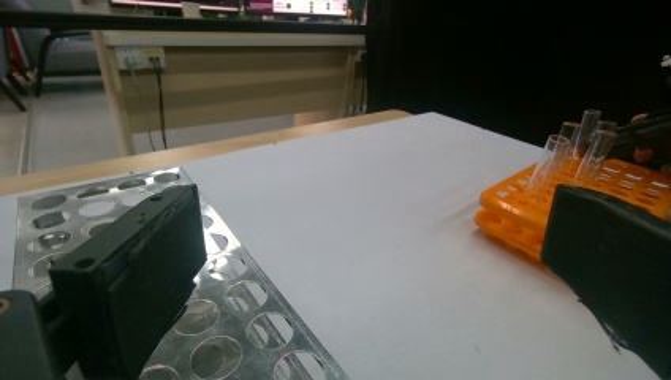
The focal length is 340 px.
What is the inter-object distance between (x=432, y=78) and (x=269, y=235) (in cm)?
138.7

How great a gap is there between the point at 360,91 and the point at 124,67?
1.206 meters

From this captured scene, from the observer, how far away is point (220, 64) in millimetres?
1575

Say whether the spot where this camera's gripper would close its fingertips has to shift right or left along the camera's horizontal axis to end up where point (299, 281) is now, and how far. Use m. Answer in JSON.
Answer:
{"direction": "left", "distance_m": 0.038}

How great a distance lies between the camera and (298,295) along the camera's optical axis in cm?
26.2

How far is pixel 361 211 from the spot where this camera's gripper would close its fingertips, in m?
0.267

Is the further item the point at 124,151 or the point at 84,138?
the point at 84,138

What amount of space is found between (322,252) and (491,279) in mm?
148

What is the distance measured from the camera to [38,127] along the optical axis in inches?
94.07

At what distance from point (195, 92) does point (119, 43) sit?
13.42 inches

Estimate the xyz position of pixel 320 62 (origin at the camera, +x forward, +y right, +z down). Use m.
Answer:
(1.875, -0.081, -0.697)

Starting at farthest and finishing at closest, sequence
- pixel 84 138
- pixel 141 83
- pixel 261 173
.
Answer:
pixel 84 138, pixel 141 83, pixel 261 173

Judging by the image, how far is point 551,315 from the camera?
0.860ft

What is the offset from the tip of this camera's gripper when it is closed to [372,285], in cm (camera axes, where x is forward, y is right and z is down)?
(16.6, 2.0, 7.5)

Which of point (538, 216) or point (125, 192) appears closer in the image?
point (125, 192)

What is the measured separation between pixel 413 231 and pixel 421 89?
1.370 meters

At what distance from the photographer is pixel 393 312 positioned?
0.835 feet

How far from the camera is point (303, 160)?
0.484 metres

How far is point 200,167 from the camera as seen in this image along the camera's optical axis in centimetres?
44.3

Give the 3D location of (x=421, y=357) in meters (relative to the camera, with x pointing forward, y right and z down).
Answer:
(0.223, 0.056, 0.109)

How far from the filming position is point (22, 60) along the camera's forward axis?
10.981 ft

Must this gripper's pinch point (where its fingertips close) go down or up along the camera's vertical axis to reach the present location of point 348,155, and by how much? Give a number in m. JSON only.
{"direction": "up", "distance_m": 0.053}

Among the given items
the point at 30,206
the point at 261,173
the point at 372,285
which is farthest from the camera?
the point at 261,173

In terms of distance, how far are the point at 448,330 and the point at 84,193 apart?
0.878 ft

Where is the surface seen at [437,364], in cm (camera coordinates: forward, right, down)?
(21.9, 6.6, 11.2)

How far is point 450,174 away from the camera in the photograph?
0.476 m

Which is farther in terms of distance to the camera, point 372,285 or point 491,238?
point 491,238
